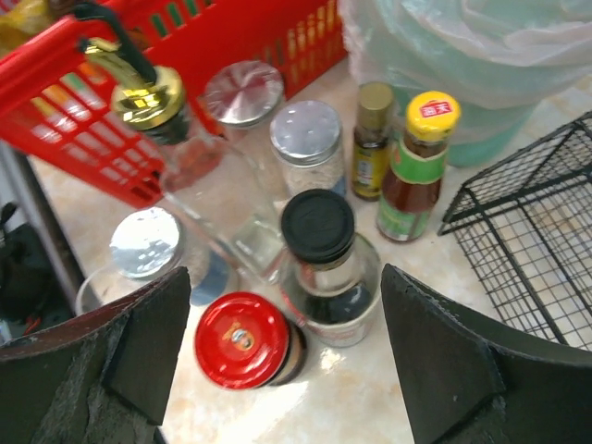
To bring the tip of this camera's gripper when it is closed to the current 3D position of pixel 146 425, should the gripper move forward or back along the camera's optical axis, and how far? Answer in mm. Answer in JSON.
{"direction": "back", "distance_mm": 47}

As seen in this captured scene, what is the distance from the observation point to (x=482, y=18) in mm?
206

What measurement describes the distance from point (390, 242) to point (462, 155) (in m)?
0.118

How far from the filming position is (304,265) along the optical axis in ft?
0.508

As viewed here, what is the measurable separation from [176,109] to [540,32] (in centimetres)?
20.2

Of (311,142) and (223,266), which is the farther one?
(223,266)

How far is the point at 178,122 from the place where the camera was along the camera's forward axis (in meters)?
0.177

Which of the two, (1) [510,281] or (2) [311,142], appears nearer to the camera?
(2) [311,142]

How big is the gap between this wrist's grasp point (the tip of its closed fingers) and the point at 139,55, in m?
0.111

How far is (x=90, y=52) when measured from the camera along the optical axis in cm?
14.5

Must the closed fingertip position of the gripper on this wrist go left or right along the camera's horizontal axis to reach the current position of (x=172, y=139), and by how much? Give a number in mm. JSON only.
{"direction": "left", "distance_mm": 60}

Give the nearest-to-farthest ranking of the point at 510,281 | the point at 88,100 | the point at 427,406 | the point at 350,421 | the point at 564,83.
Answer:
the point at 427,406 → the point at 564,83 → the point at 88,100 → the point at 350,421 → the point at 510,281

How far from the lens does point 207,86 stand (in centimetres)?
31.6

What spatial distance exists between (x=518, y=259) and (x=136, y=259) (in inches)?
14.13

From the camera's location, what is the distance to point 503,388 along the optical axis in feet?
0.211

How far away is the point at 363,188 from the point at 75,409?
0.350 metres

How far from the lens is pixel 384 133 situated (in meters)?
0.312

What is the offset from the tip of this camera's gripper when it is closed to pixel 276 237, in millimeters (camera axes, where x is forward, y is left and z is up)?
(185, 14, 9)

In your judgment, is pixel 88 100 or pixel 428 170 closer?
pixel 428 170

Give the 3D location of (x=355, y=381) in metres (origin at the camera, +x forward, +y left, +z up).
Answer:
(0.349, -0.058, -0.151)

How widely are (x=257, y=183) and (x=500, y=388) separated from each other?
21.7cm

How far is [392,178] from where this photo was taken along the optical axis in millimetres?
294

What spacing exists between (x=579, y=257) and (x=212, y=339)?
1.184ft

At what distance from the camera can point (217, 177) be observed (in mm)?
231

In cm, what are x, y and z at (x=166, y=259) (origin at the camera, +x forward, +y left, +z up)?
(26.4, 9.4, -2.5)

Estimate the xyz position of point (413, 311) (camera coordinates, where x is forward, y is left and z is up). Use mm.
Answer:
(111, -36, -26)

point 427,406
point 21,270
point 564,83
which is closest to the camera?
point 427,406
